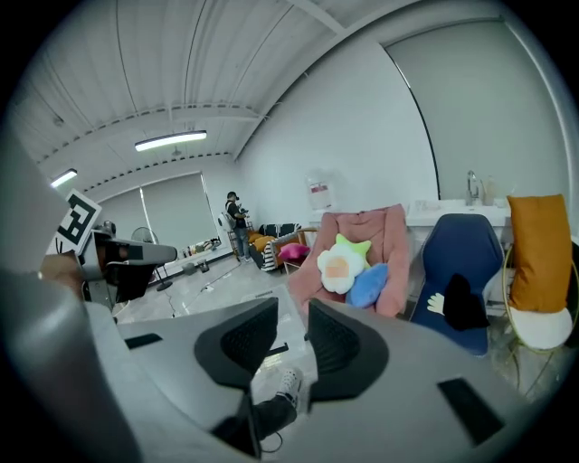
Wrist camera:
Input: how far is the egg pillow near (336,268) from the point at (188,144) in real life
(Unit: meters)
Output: 3.590m
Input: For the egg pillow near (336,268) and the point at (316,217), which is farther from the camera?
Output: the point at (316,217)
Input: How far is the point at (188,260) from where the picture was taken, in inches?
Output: 116.2in
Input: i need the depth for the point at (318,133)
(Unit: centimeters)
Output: 144.7cm
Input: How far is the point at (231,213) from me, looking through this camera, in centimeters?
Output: 264.8cm
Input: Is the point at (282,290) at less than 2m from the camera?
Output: yep
